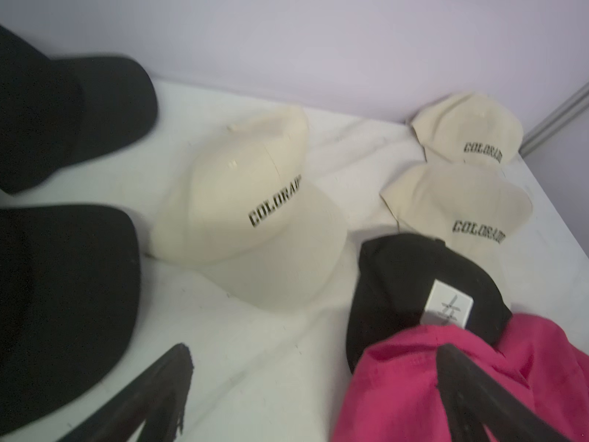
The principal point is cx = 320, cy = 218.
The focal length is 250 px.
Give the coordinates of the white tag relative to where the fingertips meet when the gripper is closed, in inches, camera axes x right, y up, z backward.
5.7, -1.6, -7.0
